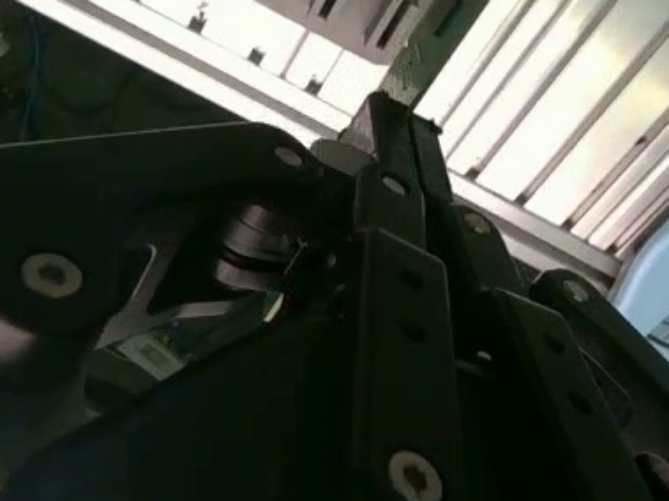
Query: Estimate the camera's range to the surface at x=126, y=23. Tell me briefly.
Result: Seen from the camera, the surface at x=126, y=23 lies at a depth of 416 millimetres.
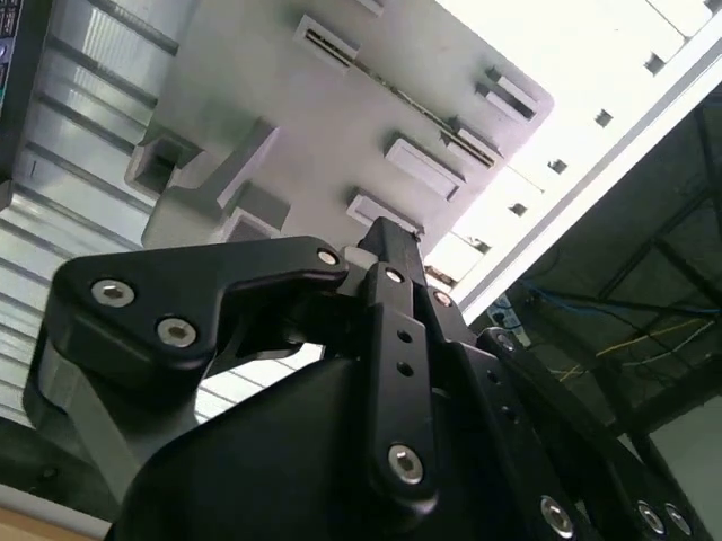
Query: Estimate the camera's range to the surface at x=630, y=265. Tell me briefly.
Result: Seen from the camera, the surface at x=630, y=265 lies at a depth of 1260 millimetres.
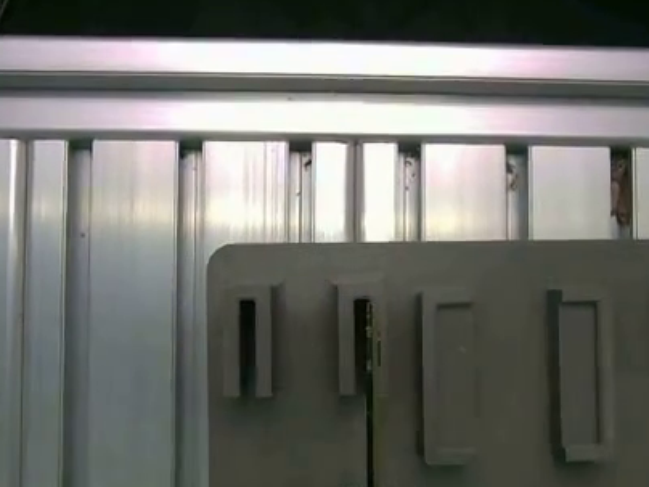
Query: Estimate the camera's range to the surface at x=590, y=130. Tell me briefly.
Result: Seen from the camera, the surface at x=590, y=130 lies at a depth of 237 millimetres.
